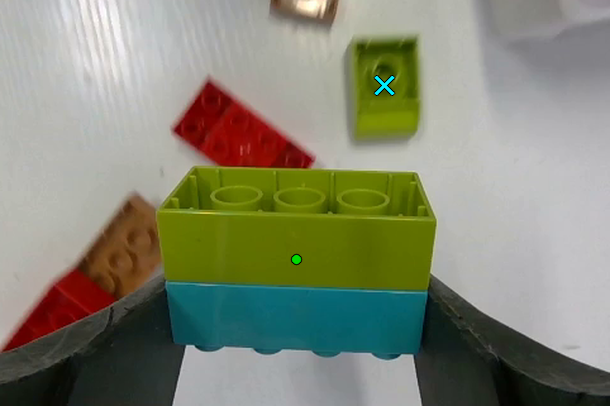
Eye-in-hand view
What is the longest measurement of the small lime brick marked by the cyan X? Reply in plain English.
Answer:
About 47 millimetres, I think.
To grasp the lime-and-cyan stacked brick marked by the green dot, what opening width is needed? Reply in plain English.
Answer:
It's about 63 millimetres across.
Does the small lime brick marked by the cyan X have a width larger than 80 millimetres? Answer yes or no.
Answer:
No
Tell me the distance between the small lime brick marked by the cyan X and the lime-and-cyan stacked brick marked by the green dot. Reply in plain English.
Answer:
It's about 146 millimetres.
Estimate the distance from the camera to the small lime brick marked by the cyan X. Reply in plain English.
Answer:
I'd say 236 millimetres.
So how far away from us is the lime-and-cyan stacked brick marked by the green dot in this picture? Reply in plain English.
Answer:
Approximately 116 millimetres.
